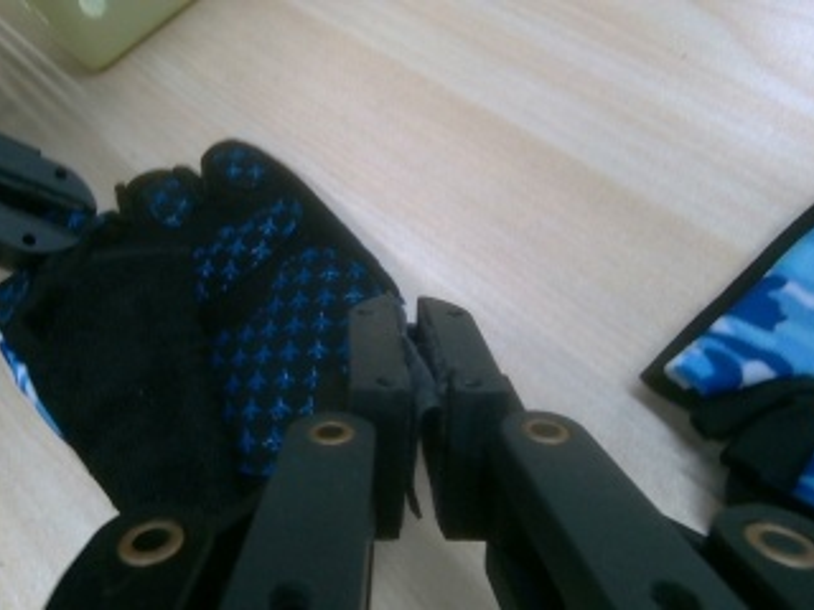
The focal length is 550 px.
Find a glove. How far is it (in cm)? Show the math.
Pixel: (171, 326)
Opposite edges: (64, 437), (333, 216)
Size in the image = sqrt((333 - 64)^2 + (437 - 216)^2) = 348 px
True size: about 7.6 cm
Depth = focal length * true size / size in the image = 550 * 7.6 / 348 = 12.0 cm
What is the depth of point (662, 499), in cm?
10.8
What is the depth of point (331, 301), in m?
0.115
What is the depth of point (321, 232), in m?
0.129
